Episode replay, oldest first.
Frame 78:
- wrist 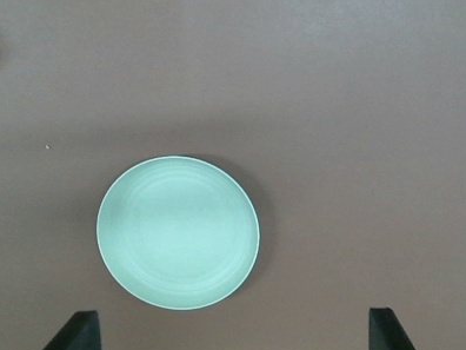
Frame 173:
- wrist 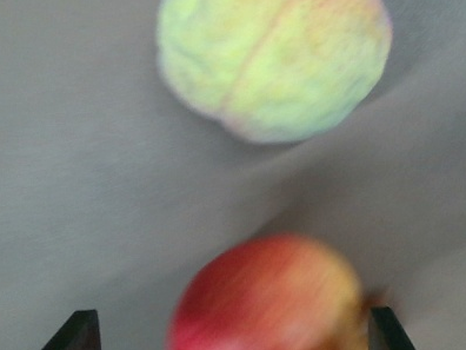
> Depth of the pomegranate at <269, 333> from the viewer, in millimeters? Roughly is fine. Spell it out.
one hundred fifty-six millimetres
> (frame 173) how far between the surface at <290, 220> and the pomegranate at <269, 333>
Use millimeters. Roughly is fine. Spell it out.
sixty-one millimetres
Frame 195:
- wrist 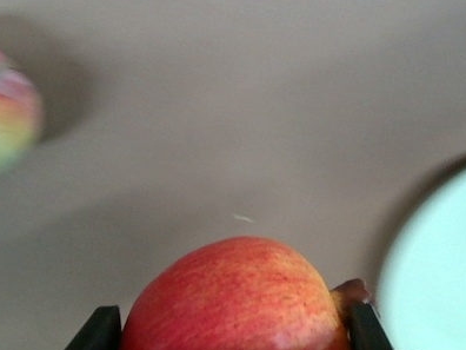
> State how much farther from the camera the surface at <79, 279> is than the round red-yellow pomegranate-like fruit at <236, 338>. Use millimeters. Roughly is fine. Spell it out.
two hundred two millimetres
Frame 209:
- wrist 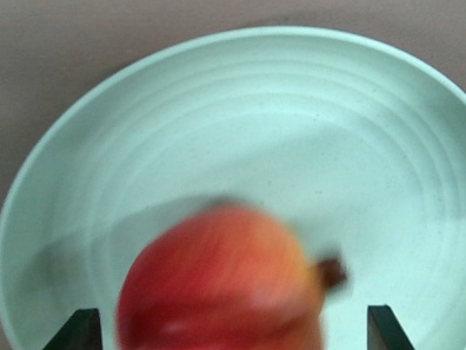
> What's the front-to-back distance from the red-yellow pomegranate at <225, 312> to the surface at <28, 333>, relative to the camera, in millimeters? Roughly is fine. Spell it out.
forty-nine millimetres
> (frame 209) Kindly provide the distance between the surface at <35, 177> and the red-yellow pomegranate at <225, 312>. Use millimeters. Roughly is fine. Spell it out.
eighty-seven millimetres
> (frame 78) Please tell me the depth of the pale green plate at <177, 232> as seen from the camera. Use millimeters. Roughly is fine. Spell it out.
six hundred fifty-two millimetres
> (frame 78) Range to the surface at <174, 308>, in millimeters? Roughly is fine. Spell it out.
six hundred sixty-two millimetres
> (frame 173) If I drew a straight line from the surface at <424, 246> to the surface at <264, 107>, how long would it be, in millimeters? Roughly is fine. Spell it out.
one hundred twelve millimetres
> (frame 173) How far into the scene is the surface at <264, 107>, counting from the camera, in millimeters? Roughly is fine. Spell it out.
one hundred thirty-four millimetres
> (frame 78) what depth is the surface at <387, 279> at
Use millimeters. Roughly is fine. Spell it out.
six hundred fifty-two millimetres
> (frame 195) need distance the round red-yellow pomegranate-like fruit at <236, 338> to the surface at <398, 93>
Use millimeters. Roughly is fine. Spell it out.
two hundred twenty-seven millimetres
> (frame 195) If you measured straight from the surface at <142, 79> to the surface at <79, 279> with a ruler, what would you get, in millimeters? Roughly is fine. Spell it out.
one hundred forty-nine millimetres
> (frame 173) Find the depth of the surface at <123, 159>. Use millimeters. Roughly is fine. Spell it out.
two hundred twelve millimetres
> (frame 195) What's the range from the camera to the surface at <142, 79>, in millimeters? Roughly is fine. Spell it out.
two hundred eighty-three millimetres
